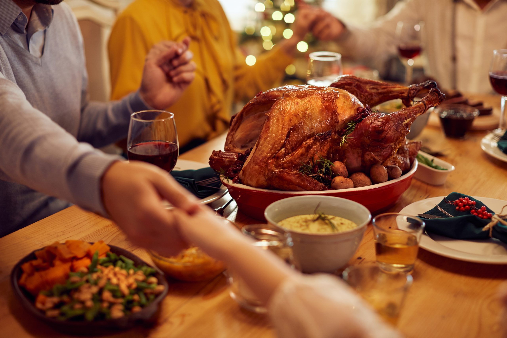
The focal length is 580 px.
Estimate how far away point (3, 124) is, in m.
0.758
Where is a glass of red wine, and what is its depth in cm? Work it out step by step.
Position in the image: (409, 45)
Edges: (408, 84), (409, 23)
Size in pixels = √((409 - 408)² + (84 - 23)²) = 61 px
Actual size ≈ 18.8 cm
Distance = focal length × actual size / size in pixels = 580 × 18.8 / 61 = 178.8 cm
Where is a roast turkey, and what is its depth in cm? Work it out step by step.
Position in the image: (321, 132)
Edges: (211, 154), (442, 100)
Size in pixels = √((442 - 211)² + (154 - 100)²) = 237 px
Actual size ≈ 41.4 cm
Distance = focal length × actual size / size in pixels = 580 × 41.4 / 237 = 101.3 cm
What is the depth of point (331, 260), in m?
0.806
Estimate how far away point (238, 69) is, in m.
2.065
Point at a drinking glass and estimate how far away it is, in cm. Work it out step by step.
Position in the image: (265, 243)
Edges: (240, 305), (275, 229)
Size in pixels = √((275 - 240)² + (305 - 229)²) = 84 px
Actual size ≈ 10.7 cm
Distance = focal length × actual size / size in pixels = 580 × 10.7 / 84 = 73.9 cm
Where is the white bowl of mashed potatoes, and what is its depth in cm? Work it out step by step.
Position in the image: (321, 229)
Edges: (264, 212), (360, 240)
Size in pixels = √((360 - 264)² + (240 - 212)²) = 100 px
Actual size ≈ 14.6 cm
Distance = focal length × actual size / size in pixels = 580 × 14.6 / 100 = 84.7 cm
